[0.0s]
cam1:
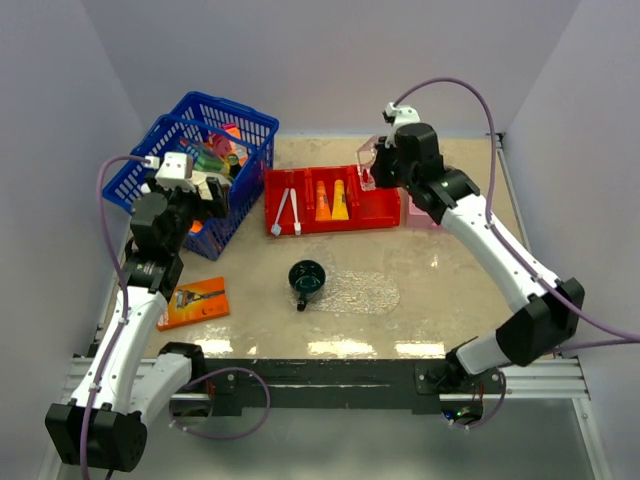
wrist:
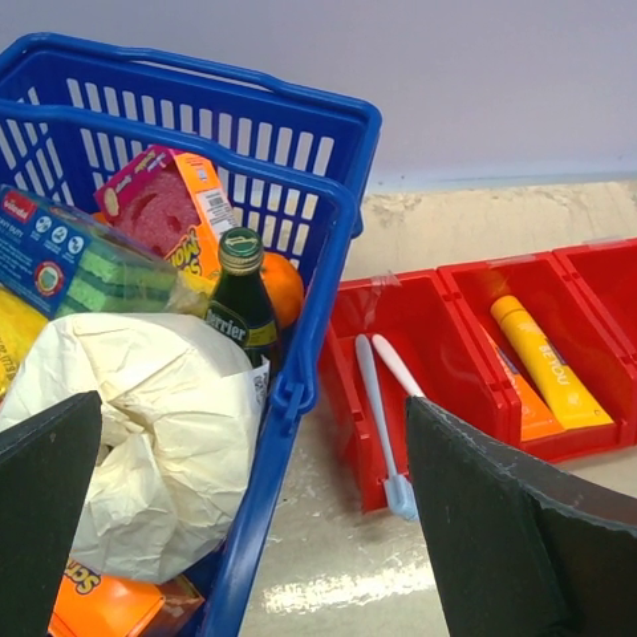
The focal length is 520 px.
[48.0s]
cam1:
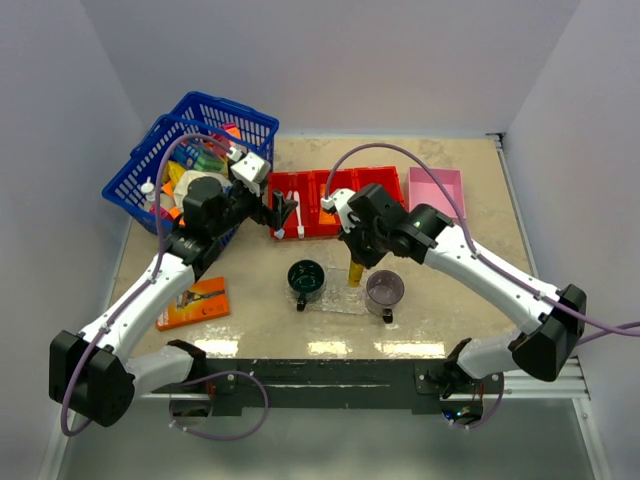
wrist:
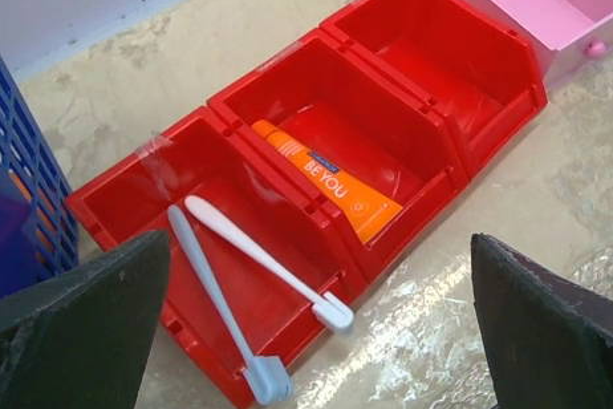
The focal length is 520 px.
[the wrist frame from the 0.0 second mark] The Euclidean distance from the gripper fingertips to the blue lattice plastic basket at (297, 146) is 30.7 cm.
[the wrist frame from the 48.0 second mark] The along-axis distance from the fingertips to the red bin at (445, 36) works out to 34.1 cm.
